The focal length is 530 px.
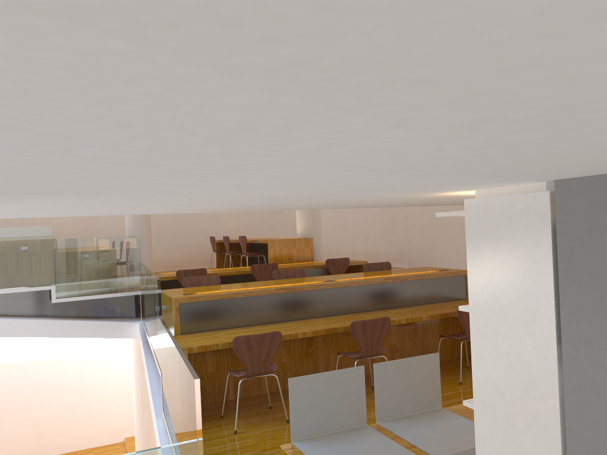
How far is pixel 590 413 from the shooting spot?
4.51ft

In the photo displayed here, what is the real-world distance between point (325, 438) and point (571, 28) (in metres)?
2.75

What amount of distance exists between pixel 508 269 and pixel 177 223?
1012 centimetres

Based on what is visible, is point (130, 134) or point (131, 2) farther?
point (130, 134)

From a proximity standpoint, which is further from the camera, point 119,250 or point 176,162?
point 119,250

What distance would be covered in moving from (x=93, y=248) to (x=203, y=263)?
14.6ft

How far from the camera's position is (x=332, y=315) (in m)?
5.02

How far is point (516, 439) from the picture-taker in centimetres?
161

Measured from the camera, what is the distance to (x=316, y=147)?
2.20ft

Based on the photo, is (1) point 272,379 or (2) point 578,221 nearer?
(2) point 578,221

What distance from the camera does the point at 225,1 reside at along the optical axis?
0.77 feet

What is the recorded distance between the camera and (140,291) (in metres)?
7.30

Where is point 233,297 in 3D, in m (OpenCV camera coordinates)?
(-0.61, 0.62, 4.60)

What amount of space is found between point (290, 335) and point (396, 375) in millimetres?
1395

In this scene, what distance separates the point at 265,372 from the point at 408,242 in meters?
5.63

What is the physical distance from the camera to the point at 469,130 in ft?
1.94

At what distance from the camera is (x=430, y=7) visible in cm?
25

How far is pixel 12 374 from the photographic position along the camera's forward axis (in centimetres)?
984

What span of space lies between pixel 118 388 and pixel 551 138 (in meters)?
11.3

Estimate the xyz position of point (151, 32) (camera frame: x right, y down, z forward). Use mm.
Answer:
(-77, -98, 265)

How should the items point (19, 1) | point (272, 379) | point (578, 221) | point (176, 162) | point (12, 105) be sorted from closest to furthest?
point (19, 1)
point (12, 105)
point (176, 162)
point (578, 221)
point (272, 379)

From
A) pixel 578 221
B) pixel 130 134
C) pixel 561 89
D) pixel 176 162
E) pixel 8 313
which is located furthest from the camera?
pixel 8 313

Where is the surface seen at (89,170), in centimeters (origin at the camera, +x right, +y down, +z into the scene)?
(-32, -9, 79)
